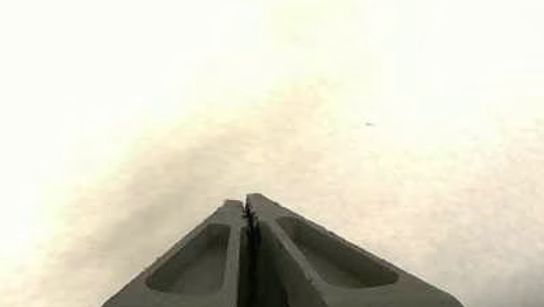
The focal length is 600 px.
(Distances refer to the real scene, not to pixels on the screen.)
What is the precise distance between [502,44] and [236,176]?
11.9cm

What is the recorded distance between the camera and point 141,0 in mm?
241

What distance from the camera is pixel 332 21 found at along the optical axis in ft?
0.80

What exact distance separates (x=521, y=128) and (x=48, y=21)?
19.6 centimetres

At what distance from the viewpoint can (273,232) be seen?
0.11 m

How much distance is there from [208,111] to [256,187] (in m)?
0.04

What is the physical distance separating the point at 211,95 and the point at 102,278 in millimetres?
84

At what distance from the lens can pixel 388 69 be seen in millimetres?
243

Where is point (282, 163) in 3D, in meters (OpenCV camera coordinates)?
(0.004, 0.004, 0.237)

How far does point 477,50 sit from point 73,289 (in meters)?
0.19

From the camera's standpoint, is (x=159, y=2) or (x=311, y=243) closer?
(x=311, y=243)

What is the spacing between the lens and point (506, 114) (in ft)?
0.80

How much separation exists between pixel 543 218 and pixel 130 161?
0.16 metres

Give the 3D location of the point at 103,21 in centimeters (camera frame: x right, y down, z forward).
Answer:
(-7.0, -5.5, 23.9)

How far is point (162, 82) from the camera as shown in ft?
0.78

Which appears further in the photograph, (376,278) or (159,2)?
(159,2)

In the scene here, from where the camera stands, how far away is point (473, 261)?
0.780ft

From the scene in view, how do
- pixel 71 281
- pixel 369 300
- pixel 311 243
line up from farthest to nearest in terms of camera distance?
pixel 71 281
pixel 311 243
pixel 369 300

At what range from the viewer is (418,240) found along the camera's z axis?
9.35 inches

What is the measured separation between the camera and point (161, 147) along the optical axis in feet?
0.77

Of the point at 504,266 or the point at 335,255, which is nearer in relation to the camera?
the point at 335,255

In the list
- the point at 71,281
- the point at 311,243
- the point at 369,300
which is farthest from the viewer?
the point at 71,281

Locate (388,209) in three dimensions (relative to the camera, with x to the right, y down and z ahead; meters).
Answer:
(0.044, 0.021, 0.238)
